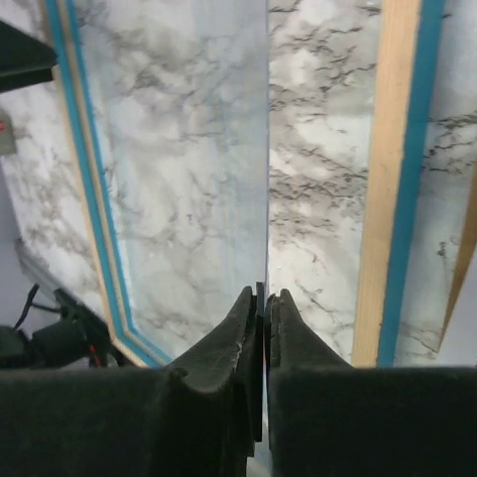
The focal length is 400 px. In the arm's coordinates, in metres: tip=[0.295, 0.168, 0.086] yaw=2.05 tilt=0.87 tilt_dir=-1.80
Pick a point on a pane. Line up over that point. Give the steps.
Pane: at (177, 80)
Where the gripper would land: (373, 246)
Offset right in the picture ≈ -0.152 m
Offset up in the picture ≈ 0.083 m
Picture right, in the arm's axes = (cos(yaw), sin(yaw)) = (cos(2.05), sin(2.05)) = (-0.461, 0.887)
Picture up, in the arm's axes = (-sin(yaw), cos(yaw)) = (-0.887, -0.461)
Move = offset right × picture right + offset up × picture up = -0.152 × (-0.461, 0.887) + 0.083 × (-0.887, -0.461) = (-0.004, -0.173) m
Goal = tip + move = (0.295, 0.168) + (-0.004, -0.173) = (0.291, -0.005) m
Length of the move = √((-0.004)² + (-0.173)²) = 0.173 m
Lined up to begin with (within 0.02 m)? 0.173 ≥ 0.02, so no
